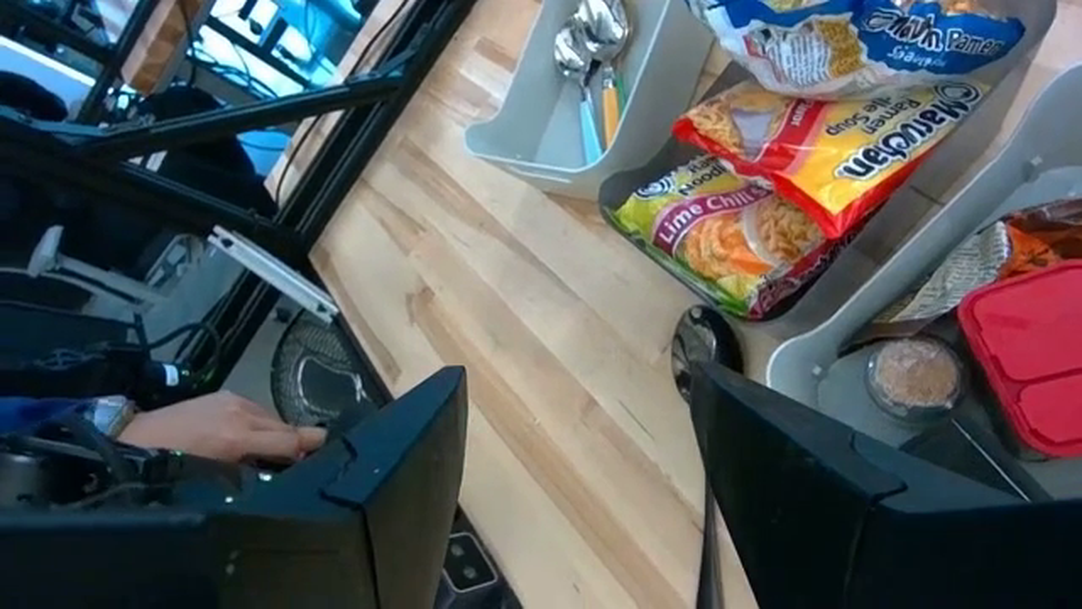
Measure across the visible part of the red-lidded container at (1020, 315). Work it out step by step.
Actual span ~ 6.1 cm
Edges: (1020, 278), (1020, 438)
Apparent span = 438 - 278 = 160 px
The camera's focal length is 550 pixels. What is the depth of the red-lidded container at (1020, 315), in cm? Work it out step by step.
Distance = focal length * actual span / apparent span = 550 * 6.1 / 160 = 21.0 cm
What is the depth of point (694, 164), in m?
0.322
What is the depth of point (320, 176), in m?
0.653
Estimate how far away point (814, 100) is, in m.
0.281
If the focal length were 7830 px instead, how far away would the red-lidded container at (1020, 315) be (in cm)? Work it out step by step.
Distance = focal length * actual span / apparent span = 7830 * 6.1 / 160 = 298.5 cm
